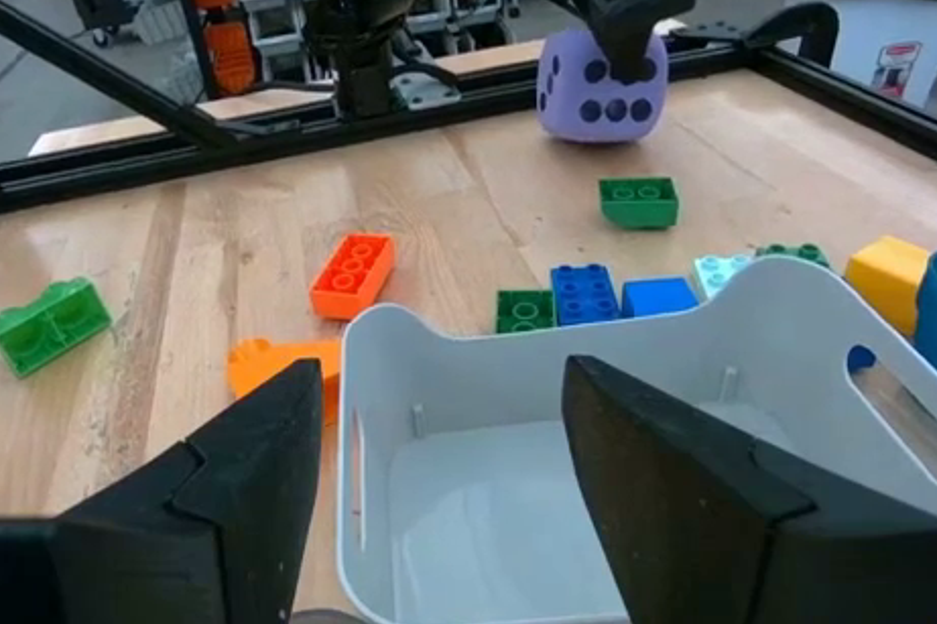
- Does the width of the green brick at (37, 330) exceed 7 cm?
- no
